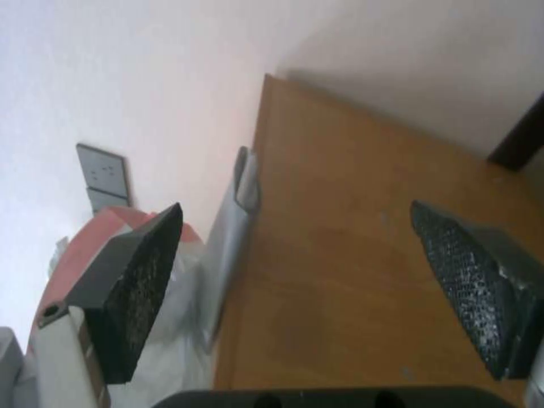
**Question:** Which one's nearer, the spot at pixel column 311, row 360 or the spot at pixel column 344, row 73?
**Answer:** the spot at pixel column 311, row 360

**Question:** Which one's nearer, the spot at pixel column 446, row 52 or the spot at pixel column 258, row 308?
**Answer:** the spot at pixel column 258, row 308

**Question:** Which one's nearer, the spot at pixel column 195, row 157 or the spot at pixel column 288, row 153?
**Answer:** the spot at pixel column 288, row 153

**Question:** From the camera, how far is the spot at pixel column 292, row 305?
**Answer:** approx. 0.235 m

**Question:** How far is it from the spot at pixel column 311, row 360 over to the spot at pixel column 258, row 308?
**Answer:** approx. 0.052 m

